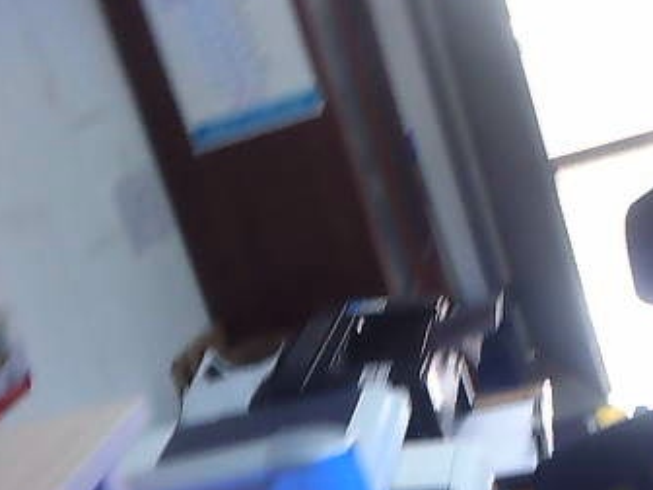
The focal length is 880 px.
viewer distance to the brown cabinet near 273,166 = 2.0 meters
